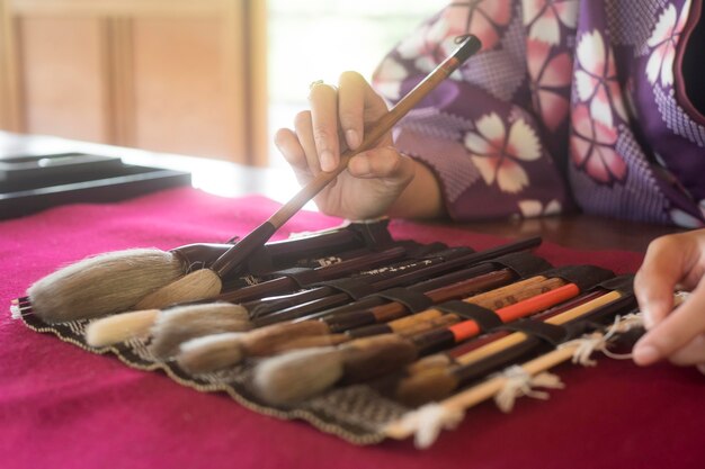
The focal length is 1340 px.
Question: Looking at this photo, what's the depth of the white cord tie near <524, 386>?
A: 15.0 centimeters
B: 7.5 centimeters
C: 29.9 centimeters
D: 59.8 centimeters
Answer: D

